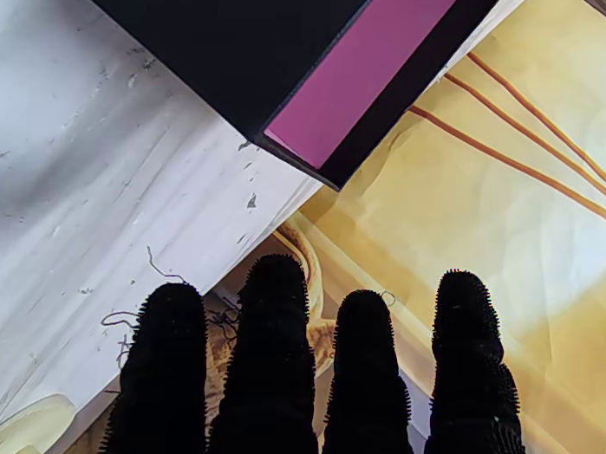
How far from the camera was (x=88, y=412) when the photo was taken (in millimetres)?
497

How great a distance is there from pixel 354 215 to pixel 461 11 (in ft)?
1.276

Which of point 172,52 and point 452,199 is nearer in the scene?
point 172,52

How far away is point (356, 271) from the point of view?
0.574 m

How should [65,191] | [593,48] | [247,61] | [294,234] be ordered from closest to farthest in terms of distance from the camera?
1. [247,61]
2. [65,191]
3. [294,234]
4. [593,48]

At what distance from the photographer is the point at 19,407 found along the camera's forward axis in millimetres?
323

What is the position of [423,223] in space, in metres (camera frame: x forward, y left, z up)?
(0.605, -0.158, 0.005)

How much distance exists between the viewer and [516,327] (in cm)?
55.5

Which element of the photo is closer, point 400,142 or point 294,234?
point 294,234

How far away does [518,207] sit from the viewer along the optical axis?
61.5 centimetres

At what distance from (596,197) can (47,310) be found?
0.657 metres

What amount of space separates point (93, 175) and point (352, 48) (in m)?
0.126

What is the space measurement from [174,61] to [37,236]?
12.9cm

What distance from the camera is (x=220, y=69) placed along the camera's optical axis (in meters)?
0.121

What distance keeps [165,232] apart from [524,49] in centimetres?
67.4

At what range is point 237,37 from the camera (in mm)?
120

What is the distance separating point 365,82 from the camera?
225mm

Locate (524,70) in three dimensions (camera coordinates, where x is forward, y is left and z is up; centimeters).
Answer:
(71.4, -34.7, 24.4)

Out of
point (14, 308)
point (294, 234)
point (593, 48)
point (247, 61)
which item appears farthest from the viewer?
point (593, 48)

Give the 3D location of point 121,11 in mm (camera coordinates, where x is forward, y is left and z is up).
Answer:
(129, 46, 55)

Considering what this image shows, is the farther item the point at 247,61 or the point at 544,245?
the point at 544,245

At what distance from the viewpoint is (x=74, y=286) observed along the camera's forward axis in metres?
0.270

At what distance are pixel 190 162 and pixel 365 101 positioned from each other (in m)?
0.104
